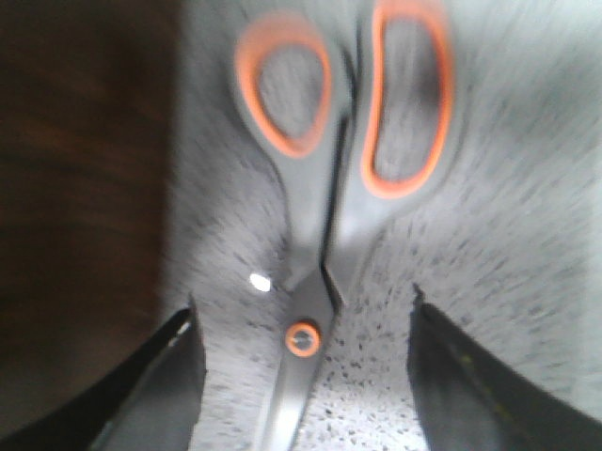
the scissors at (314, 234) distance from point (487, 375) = 85 mm
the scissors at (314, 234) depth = 158 mm
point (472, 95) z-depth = 148 mm
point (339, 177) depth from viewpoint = 156 mm
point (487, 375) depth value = 80 mm
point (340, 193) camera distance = 156 mm
